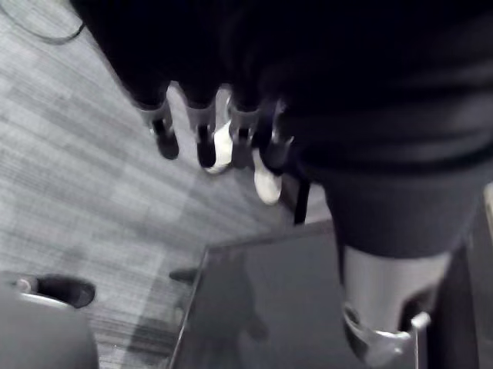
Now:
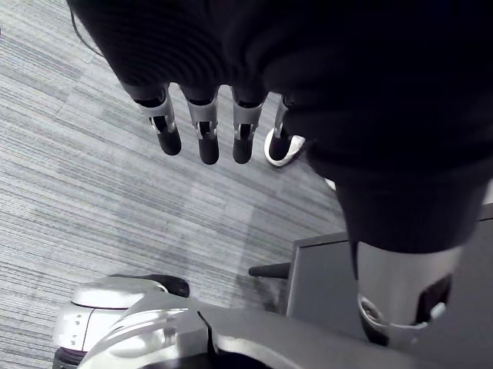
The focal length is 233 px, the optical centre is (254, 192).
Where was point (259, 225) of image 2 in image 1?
[186, 230]
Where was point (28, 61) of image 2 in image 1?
out of view
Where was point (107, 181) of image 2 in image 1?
[4, 168]
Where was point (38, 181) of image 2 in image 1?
out of view
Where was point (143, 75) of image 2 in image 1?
on the gripper
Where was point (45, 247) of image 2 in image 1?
out of view
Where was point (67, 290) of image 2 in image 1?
out of view
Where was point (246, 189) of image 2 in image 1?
[177, 190]
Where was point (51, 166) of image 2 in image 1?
out of view
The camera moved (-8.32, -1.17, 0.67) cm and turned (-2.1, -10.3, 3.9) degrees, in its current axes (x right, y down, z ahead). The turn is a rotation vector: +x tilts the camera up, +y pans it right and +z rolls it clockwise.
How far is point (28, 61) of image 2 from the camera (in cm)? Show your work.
In image 1: out of view, so can't triangulate
Depth by eye ≈ 55.7 cm
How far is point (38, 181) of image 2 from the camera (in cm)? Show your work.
In image 1: out of view, so can't triangulate
Depth by eye ≈ 51.8 cm
